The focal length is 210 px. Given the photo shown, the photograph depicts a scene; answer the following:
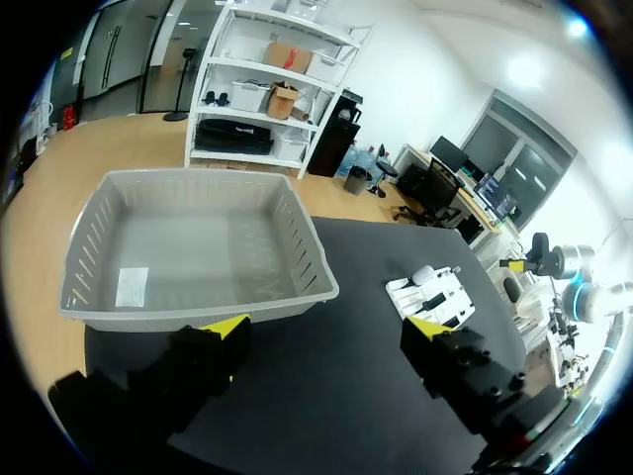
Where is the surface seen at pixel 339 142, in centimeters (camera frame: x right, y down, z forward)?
(14.7, -106.5, 203.7)

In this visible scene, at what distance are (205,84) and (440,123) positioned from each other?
10.174 ft

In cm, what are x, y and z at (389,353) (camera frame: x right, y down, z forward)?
(9.8, 17.4, 28.1)

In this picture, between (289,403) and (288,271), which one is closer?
(289,403)

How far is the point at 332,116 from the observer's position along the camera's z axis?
1848mm

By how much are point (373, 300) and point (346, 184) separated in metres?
2.10

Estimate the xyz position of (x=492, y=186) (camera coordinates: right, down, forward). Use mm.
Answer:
(2100, -702, 1944)

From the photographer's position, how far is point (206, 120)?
1430 mm

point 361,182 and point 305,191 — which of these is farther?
point 361,182

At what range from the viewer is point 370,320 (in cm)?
31.4

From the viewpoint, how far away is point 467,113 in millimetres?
2317

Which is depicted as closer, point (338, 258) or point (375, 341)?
point (375, 341)

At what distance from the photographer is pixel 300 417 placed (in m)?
0.17

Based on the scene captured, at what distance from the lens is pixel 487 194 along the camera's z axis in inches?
79.10

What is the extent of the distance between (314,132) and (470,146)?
8.843 ft

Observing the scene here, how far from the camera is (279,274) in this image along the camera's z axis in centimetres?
31.4

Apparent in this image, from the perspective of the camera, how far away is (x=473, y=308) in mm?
458

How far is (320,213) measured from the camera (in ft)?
5.94

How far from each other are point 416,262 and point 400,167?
113.68 inches

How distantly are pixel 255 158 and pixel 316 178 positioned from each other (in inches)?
28.64

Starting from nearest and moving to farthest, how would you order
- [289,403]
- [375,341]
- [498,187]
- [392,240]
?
1. [289,403]
2. [375,341]
3. [392,240]
4. [498,187]

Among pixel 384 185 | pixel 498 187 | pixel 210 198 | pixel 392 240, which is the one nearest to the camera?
pixel 210 198

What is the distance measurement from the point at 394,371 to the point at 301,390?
148 millimetres
